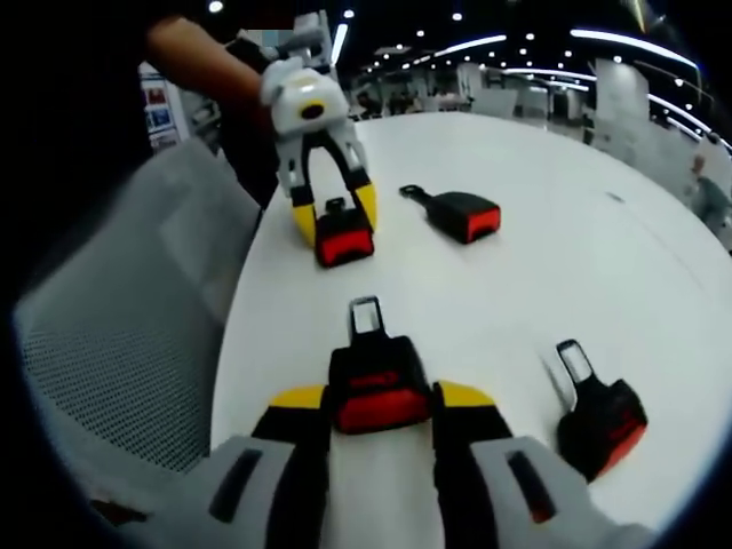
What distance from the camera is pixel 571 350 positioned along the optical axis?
115mm

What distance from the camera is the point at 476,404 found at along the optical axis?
81 mm

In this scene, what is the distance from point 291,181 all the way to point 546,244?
0.884ft

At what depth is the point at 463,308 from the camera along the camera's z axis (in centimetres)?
16.1

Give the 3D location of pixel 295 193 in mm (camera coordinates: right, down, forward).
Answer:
(-80, -89, 228)

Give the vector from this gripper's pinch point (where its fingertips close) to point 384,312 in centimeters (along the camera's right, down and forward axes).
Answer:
(0.4, -3.9, 4.5)

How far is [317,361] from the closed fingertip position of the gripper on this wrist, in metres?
0.047

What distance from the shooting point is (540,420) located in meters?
0.091

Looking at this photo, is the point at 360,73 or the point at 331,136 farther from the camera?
the point at 360,73

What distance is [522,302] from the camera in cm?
15.3

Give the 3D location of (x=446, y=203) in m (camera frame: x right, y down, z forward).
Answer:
(0.072, -0.076, 0.222)

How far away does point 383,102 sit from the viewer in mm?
4320

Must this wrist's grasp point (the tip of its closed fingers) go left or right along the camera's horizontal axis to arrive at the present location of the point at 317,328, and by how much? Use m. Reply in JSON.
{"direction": "left", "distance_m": 0.045}

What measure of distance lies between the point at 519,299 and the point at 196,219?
351 mm

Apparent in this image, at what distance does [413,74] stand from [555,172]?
18.553 feet

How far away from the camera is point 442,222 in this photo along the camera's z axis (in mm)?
231

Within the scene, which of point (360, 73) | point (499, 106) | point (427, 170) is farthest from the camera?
point (360, 73)

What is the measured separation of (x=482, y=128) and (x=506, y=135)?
140 millimetres

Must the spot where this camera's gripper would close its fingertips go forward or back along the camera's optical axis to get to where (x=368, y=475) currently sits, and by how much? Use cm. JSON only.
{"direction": "back", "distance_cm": 3.5}

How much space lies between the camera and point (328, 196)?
358mm

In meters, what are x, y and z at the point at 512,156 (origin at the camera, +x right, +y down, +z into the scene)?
(0.311, -0.278, 0.423)

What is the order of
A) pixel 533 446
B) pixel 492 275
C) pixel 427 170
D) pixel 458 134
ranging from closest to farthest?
pixel 533 446 < pixel 492 275 < pixel 427 170 < pixel 458 134

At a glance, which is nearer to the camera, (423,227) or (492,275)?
(492,275)

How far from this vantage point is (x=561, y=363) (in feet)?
0.365

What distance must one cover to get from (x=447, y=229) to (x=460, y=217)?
0.027 metres

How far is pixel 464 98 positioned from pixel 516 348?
567.9cm

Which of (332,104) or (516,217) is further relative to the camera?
(516,217)
